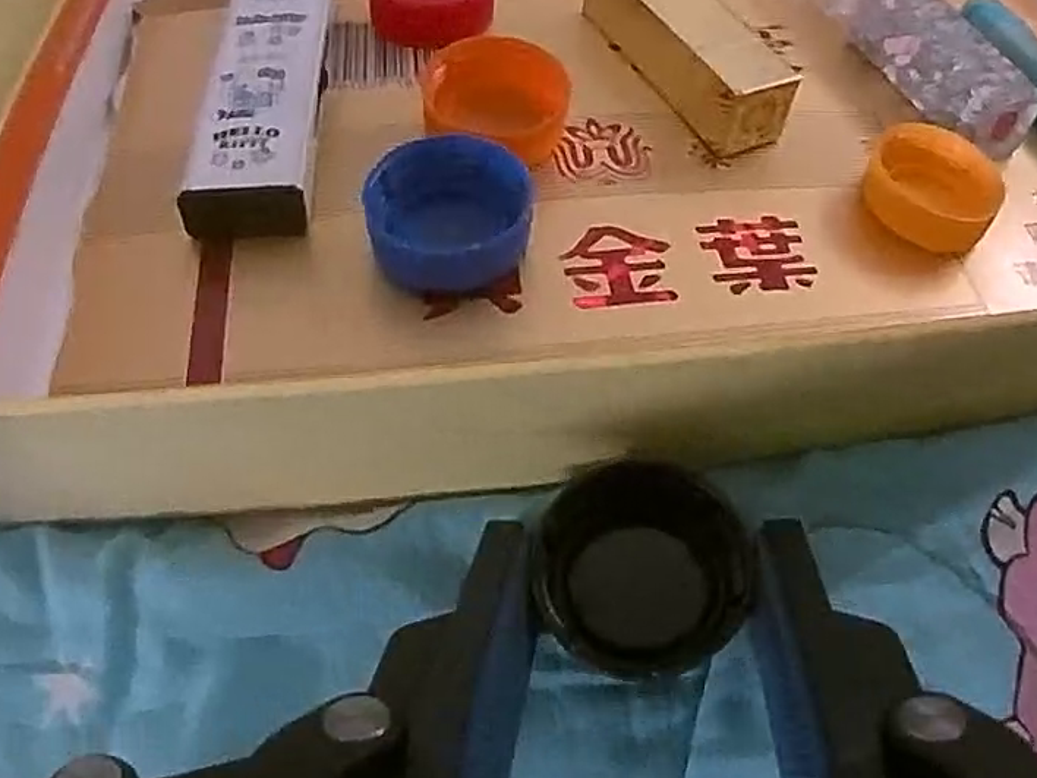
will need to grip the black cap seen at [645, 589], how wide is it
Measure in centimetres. 3.1
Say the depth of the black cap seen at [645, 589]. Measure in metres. 0.119
